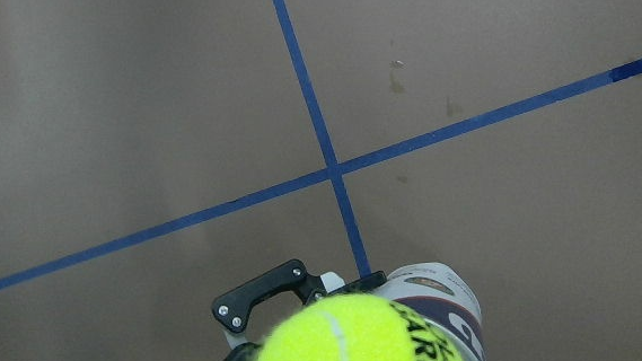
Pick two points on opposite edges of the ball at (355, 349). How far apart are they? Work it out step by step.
Actual span ≈ 5.2 cm
Opposite edges: (261, 349), (456, 349)
Span in the image = 456 − 261 = 195 px
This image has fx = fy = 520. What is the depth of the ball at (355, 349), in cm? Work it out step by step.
Depth = focal length × actual span / span in the image = 520 × 5.2 / 195 = 13.9 cm
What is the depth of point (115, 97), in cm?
51.4
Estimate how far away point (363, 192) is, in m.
0.434
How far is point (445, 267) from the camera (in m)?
0.385
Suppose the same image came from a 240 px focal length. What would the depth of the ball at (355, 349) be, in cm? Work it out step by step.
Depth = focal length × actual span / span in the image = 240 × 5.2 / 195 = 6.4 cm
